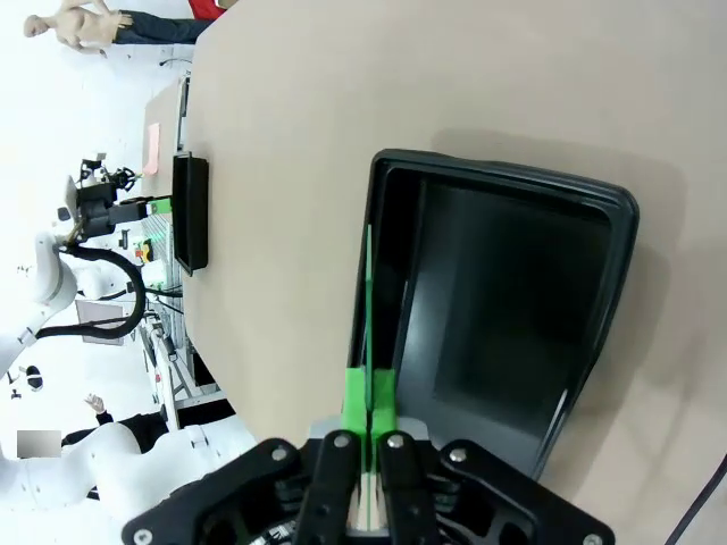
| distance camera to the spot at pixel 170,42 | 229.1 centimetres |
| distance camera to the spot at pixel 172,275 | 162.0 centimetres |
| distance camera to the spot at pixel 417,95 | 22.4 centimetres |
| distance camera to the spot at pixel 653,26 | 11.0 centimetres |
